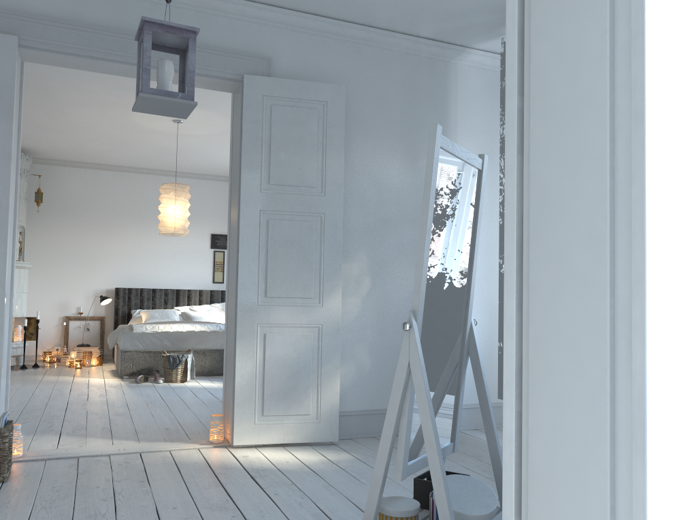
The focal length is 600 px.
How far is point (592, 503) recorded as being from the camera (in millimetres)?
1066

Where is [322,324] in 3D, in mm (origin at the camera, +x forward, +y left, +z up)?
(3877, 149, -412)

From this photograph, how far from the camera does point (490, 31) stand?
166 inches

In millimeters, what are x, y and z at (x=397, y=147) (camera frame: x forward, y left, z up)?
(4341, -370, 804)

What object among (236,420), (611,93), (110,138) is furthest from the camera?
(110,138)

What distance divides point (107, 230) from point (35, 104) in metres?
2.96

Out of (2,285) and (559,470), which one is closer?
(559,470)

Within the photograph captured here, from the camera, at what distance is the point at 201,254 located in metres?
9.28

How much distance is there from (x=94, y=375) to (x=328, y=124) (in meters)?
4.71

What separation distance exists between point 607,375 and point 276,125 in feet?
10.4

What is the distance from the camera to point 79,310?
858 centimetres

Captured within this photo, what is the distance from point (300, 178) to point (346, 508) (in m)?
2.06

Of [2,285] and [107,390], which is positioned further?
[107,390]

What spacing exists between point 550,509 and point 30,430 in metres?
3.95

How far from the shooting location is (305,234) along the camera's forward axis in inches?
153

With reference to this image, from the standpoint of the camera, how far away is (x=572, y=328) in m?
1.13

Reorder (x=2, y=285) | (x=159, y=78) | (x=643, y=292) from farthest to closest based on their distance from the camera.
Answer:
(x=2, y=285) → (x=159, y=78) → (x=643, y=292)

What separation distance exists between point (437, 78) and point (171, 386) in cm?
404

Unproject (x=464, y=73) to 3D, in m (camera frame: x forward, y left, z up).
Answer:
(4.59, -0.90, 1.41)

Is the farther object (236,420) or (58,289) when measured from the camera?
(58,289)

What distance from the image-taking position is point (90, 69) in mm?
3732

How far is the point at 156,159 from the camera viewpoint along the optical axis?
8.34 m

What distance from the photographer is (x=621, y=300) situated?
3.45 ft
